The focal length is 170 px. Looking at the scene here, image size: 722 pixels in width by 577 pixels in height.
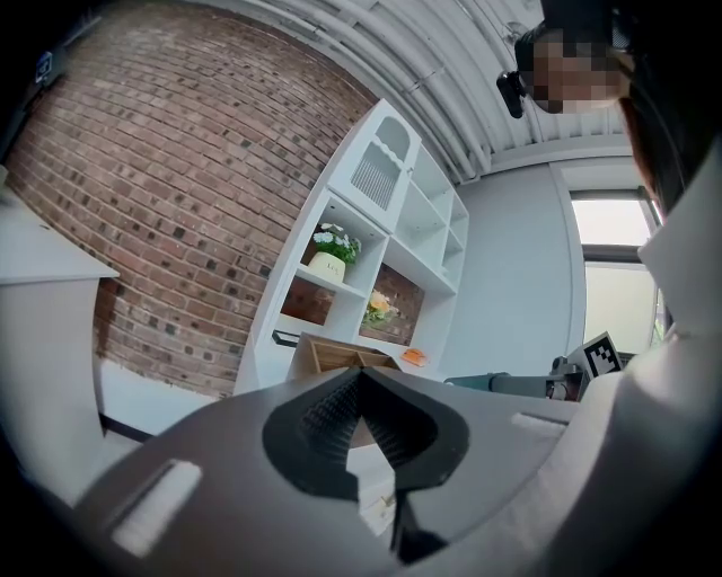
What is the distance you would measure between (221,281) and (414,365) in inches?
42.35

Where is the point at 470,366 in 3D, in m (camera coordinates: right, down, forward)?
(0.786, 0.587, 1.021)

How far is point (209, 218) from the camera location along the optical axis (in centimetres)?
50.7

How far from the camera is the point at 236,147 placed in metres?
0.52

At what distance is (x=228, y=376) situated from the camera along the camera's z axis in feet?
1.88

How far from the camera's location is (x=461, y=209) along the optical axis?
1097mm

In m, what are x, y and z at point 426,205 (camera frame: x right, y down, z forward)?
(0.351, -0.420, 0.822)

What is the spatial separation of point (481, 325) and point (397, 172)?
45.33 inches

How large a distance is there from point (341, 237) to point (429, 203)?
548 millimetres

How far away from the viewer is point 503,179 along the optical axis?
127.7cm

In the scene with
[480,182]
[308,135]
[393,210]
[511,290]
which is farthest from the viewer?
[480,182]

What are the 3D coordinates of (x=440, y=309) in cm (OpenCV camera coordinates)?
(54.0, 16.7, 108.4)

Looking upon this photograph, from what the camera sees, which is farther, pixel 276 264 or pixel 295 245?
pixel 276 264

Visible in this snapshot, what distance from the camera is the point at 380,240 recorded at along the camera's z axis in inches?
25.32

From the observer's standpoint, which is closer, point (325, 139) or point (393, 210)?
point (393, 210)

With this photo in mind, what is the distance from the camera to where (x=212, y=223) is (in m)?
0.52

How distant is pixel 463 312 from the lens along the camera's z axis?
1.22 m

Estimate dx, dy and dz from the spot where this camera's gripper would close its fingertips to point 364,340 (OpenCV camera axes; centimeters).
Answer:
(1.6, 25.6, 79.7)

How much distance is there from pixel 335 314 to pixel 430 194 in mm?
1045

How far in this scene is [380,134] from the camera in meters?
0.58

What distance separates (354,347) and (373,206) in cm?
46.9

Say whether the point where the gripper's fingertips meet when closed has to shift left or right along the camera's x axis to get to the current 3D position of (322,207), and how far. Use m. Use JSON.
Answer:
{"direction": "left", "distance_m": 0.122}

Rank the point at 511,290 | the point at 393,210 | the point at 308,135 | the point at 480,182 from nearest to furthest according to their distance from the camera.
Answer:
the point at 393,210 → the point at 308,135 → the point at 511,290 → the point at 480,182

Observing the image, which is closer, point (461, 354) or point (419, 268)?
point (419, 268)

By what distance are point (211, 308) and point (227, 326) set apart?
0.316 ft

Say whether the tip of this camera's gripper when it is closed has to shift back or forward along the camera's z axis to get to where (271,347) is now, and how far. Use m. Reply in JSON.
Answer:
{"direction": "forward", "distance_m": 0.331}

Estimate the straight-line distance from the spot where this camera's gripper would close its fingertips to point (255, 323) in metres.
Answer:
0.51
